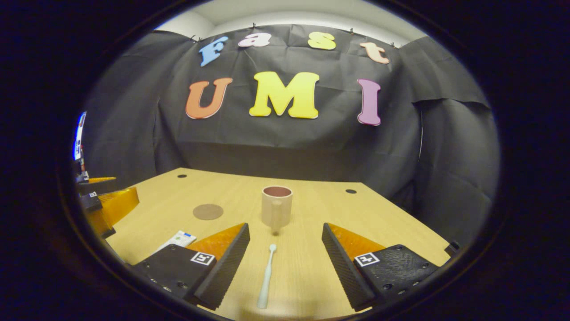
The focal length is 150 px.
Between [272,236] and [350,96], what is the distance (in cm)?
74.0

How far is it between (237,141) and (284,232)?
53.5 cm

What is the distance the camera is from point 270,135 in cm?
65.6

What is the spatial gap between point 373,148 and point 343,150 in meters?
0.173

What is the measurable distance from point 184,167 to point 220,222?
60.1cm

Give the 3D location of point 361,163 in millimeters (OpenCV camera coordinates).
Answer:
(380, -4, 656)

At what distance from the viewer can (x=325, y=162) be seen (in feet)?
2.181

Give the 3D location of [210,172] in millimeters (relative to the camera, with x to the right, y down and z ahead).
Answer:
(-392, 45, 663)

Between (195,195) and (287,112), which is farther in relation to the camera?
(287,112)

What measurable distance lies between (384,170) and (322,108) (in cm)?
48.6

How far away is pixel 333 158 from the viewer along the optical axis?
0.658 meters

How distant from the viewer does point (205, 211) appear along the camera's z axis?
341mm

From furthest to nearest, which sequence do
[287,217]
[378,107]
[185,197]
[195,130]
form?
1. [195,130]
2. [378,107]
3. [185,197]
4. [287,217]

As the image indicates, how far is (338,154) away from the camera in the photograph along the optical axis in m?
0.653

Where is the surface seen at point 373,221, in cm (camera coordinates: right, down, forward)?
(25.8, 19.3, 33.5)

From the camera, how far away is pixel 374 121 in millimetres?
579

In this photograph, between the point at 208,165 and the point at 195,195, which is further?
the point at 208,165

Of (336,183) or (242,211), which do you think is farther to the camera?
(336,183)

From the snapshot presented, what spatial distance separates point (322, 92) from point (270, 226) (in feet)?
2.245

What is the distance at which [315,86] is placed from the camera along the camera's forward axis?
2.005 feet

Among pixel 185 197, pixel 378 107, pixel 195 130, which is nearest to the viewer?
pixel 185 197

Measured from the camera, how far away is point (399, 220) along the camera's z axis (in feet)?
1.046

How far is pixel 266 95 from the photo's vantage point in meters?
0.641
